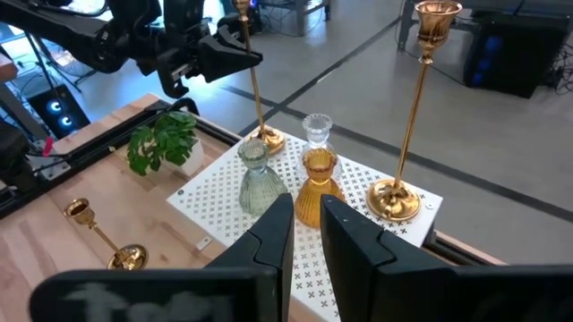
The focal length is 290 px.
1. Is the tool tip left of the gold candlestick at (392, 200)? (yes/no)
yes
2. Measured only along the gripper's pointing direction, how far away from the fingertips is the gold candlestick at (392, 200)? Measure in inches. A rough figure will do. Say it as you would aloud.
nine inches
